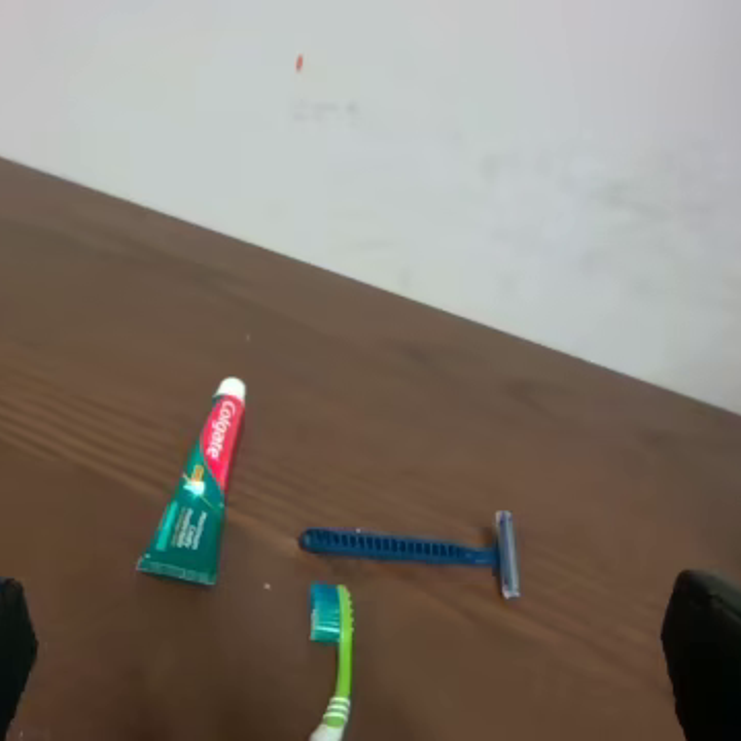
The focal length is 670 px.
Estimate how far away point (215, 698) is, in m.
0.255
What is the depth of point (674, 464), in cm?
49.5
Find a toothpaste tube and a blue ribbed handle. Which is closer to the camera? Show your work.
Toothpaste tube: pixel (178, 556), depth ~ 29.6 cm
Blue ribbed handle: pixel (357, 544), depth ~ 33.6 cm
Comparison: 29.6 < 33.6
Closer to the camera: toothpaste tube
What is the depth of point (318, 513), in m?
0.356
